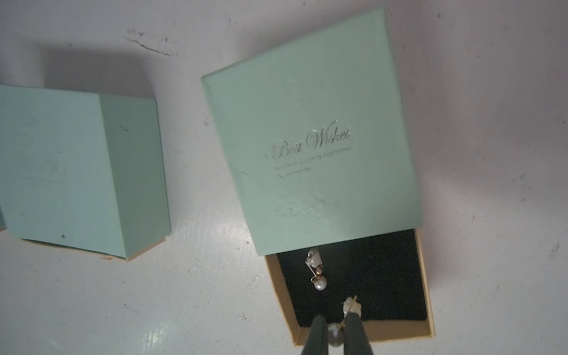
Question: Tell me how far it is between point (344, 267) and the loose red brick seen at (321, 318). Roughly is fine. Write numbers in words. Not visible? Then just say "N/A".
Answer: N/A

Question: What is the distance between point (350, 198) and point (528, 20), measured point to point? Roughly is fine. Write numbers in words.
Answer: Twelve centimetres.

Question: Checking: how far is point (423, 91) from point (131, 45)? Roughly is fine. Write numbers in words.
Answer: Nineteen centimetres.

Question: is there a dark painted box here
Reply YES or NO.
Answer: NO.

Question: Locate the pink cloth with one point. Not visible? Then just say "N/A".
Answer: N/A

